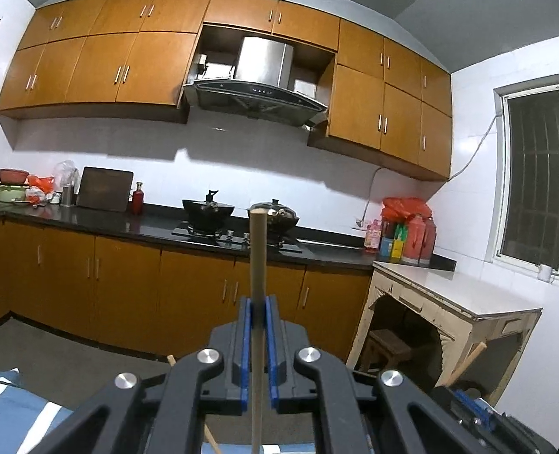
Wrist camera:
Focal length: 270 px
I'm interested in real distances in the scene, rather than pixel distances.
The vector from pixel (250,117) to pixel (443,363) has a length of one hundred eighty-three centimetres.
The estimated depth of pixel (182,266) from the camera is one hundred twenty-five centimetres.
Relative to the camera, pixel (407,332) sits at a depth of one hundred thirty-three centimetres.
A string stretched from pixel (65,204) to pixel (278,159) would measure one hundred fifty-nine centimetres.
From where the picture was taken, pixel (278,159) is about one hundred eighty-six centimetres away.
The depth of pixel (63,57) exceeds that of pixel (443,363) by thirty-one centimetres.
